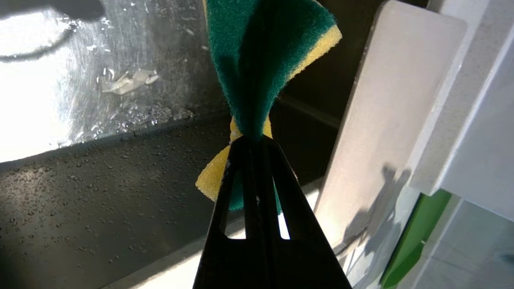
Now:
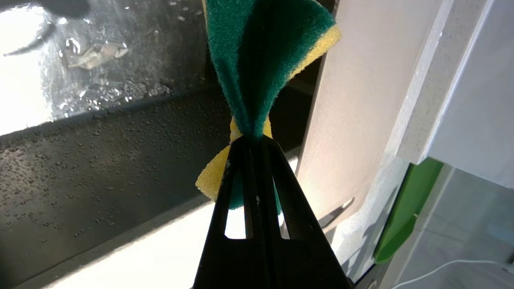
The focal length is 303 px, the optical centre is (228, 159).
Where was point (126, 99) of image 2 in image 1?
[152, 122]
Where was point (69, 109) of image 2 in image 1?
[99, 132]
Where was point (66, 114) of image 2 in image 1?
[96, 135]
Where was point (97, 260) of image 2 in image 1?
[132, 288]
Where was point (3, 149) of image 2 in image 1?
[37, 169]
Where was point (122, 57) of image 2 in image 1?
[152, 83]
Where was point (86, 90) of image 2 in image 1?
[116, 113]
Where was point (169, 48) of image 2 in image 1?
[196, 75]
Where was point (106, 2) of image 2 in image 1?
[142, 33]
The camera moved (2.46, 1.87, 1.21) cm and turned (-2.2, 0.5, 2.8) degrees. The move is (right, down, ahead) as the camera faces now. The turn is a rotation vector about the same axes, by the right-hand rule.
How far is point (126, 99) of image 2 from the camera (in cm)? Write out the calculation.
Same point in image 1: (152, 122)
Lens distortion: small
Without the rotation = (152, 122) rotated by (2.2, -0.5, -2.8) degrees = (147, 114)
Parallax in x = 147 - 126 = 21 px
Pixels from centre = 147 - 228 = -81 px
Depth = (focal length · move right - pixels from centre · move ahead) / parallax = (303 · 2.46 - (-81) · 1.21) / 21 = (745.38 - (-98.01)) / 21 = 843.39 / 21 = 40.2 cm
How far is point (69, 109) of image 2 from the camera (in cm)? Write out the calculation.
Same point in image 1: (99, 132)
Lens distortion: small
Without the rotation = (99, 132) rotated by (2.2, -0.5, -2.8) degrees = (94, 127)
Parallax in x = 94 - 69 = 25 px
Pixels from centre = 94 - 228 = -134 px
Depth = (focal length · move right - pixels from centre · move ahead) / parallax = (303 · 2.46 - (-134) · 1.21) / 25 = (745.38 - (-162.14)) / 25 = 907.52 / 25 = 36.3 cm
